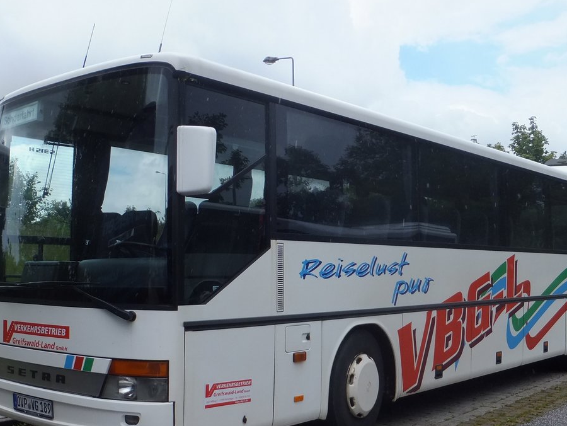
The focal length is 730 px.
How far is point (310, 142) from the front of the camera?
687 centimetres

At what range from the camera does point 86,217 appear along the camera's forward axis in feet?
18.8

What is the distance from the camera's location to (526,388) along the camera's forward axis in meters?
10.8

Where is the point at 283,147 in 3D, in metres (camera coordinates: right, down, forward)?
(0.00, -0.59, 6.52)

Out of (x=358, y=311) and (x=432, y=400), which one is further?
(x=432, y=400)

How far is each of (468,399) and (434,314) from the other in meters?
1.99

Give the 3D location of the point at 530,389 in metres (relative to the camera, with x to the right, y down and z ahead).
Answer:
(3.59, 2.57, 10.62)

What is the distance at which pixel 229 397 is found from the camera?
5667 millimetres

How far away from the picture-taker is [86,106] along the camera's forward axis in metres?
5.95

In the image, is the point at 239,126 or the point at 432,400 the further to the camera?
the point at 432,400

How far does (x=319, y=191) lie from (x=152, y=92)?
2022 mm

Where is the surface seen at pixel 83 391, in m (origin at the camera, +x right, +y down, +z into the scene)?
(-1.51, 1.34, 5.47)

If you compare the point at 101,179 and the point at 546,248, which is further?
the point at 546,248

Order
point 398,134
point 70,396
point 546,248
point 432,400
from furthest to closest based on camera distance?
point 546,248 → point 432,400 → point 398,134 → point 70,396

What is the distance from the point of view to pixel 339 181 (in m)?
7.21

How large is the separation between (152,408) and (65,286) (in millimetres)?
1242

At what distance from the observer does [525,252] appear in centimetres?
1082

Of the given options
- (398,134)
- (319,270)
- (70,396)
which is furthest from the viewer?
(398,134)

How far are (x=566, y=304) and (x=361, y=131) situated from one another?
6.45m

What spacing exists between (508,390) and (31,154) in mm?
7622

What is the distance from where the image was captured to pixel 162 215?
5.40 meters

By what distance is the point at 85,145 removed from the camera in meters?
5.86

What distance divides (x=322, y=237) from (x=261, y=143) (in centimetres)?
113
